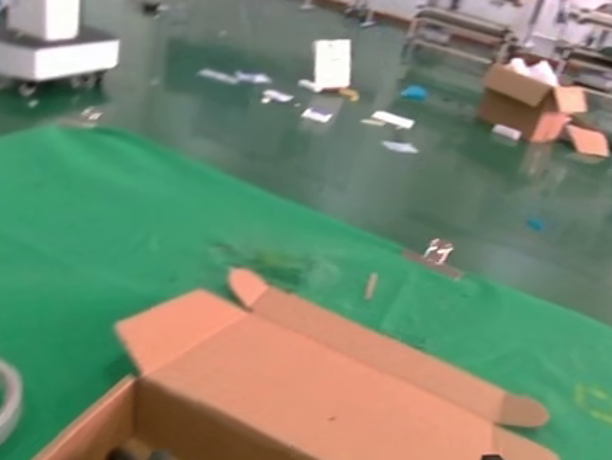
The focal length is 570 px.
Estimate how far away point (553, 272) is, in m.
2.547
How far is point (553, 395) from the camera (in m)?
0.514
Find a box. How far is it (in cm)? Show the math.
Pixel: (531, 106)
Endpoints: (485, 93), (570, 118)
Size in pixels = √((570 - 485)² + (118 - 93)²) = 89 px
Physical size ≈ 58.8 cm
Distance from the camera = focal length × physical size / size in pixels = 570 × 58.8 / 89 = 376.6 cm
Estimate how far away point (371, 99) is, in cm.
420.6
